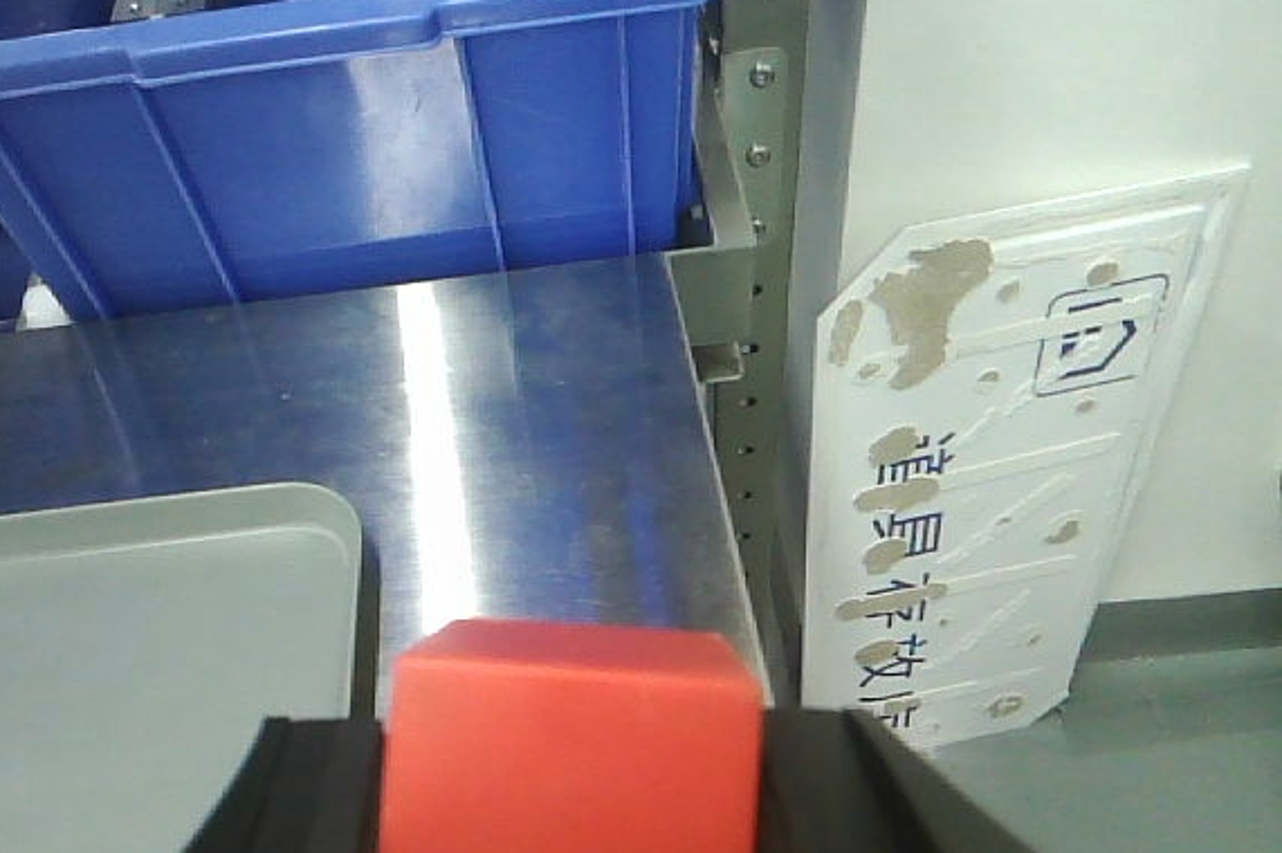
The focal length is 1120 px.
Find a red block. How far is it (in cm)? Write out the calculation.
Location: (571, 766)
Endpoints: (383, 825), (753, 847)
Apparent span = √((753 − 383)² + (847 − 825)²) = 371 px
Real span ≈ 3.2 cm
Depth = focal length × real span / apparent span = 1120 × 3.2 / 371 = 9.7 cm
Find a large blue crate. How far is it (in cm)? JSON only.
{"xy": [286, 142], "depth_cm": 48.5}
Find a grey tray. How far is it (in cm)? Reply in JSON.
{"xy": [66, 676], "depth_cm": 38.9}
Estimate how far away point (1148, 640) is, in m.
1.188
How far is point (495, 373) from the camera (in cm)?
48.5
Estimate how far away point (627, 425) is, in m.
0.455
